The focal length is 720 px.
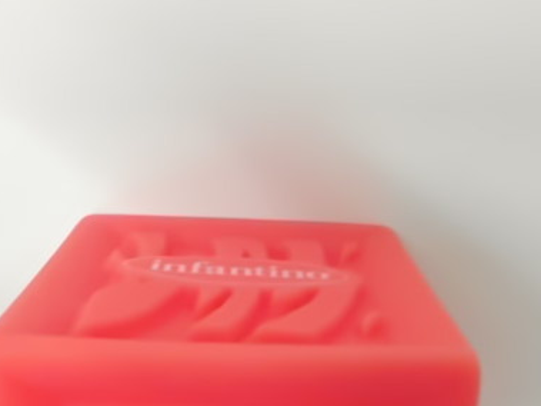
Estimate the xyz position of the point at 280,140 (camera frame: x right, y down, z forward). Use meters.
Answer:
(0.002, -0.010, 0.122)

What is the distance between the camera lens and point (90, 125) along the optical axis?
121 mm

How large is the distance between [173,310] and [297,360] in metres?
0.018

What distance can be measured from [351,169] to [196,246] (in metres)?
0.031

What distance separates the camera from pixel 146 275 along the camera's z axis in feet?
0.316

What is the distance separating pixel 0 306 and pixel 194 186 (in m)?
0.042

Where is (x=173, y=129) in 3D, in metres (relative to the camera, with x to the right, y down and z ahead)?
(-0.016, -0.012, 0.122)

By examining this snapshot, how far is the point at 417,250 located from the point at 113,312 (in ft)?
0.203

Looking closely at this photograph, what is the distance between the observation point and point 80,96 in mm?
120

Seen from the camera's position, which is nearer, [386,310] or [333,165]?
[386,310]

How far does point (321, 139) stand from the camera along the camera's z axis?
12.2cm

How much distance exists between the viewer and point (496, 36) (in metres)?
0.119

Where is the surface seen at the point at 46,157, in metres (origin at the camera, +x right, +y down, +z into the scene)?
(-0.038, -0.008, 0.122)

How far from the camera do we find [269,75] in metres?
0.120

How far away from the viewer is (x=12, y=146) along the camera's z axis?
0.399 ft

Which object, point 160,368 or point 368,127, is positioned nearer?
point 160,368

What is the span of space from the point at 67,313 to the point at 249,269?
0.027 metres

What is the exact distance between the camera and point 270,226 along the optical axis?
0.401 feet

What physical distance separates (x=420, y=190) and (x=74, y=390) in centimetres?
7.1

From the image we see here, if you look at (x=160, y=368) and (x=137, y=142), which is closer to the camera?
(x=160, y=368)

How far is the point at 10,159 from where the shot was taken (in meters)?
0.122
